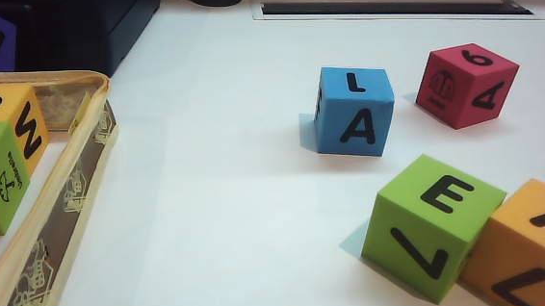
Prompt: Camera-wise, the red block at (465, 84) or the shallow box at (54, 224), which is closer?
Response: The shallow box.

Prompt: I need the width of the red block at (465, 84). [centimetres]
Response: That'd be about 7.2 centimetres.

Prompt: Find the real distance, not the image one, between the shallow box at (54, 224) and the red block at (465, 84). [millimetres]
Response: Around 320 millimetres.

